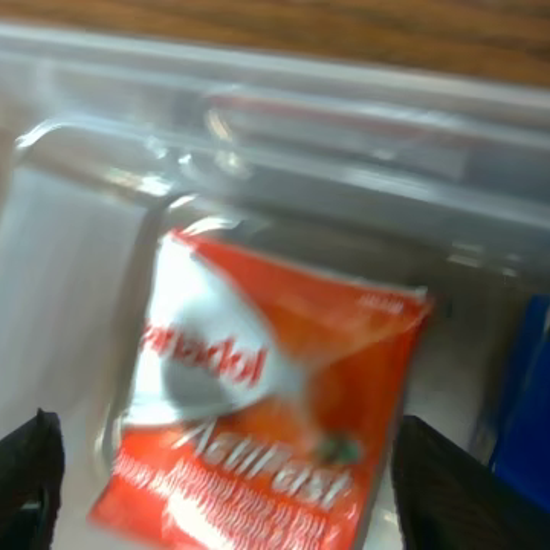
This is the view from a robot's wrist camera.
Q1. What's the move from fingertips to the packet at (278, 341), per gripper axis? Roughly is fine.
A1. right by 1 centimetre, up by 1 centimetre, forward by 3 centimetres

